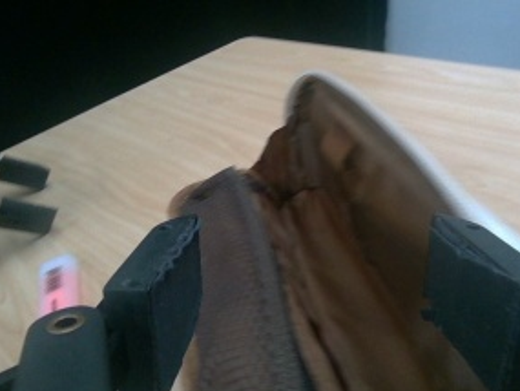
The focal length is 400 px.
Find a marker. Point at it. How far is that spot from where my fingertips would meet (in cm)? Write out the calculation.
Where the fingertips would meet: pixel (311, 242), depth: about 11.2 cm
Marker: pixel (59, 282), depth: about 26.3 cm
Ahead = object depth - fingertip depth = 26.3 - 11.2 = 15.1 cm
Right of the fingertips: about -15.6 cm
Down from the fingertips: about 3.6 cm
Total distance = sqrt(ahead^2 + right^2 + down^2) = sqrt(15.1^2 + (-15.6)^2 + 3.6^2) = 22.0 cm
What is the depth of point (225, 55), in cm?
61.2
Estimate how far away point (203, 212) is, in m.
0.240
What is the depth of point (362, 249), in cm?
23.1
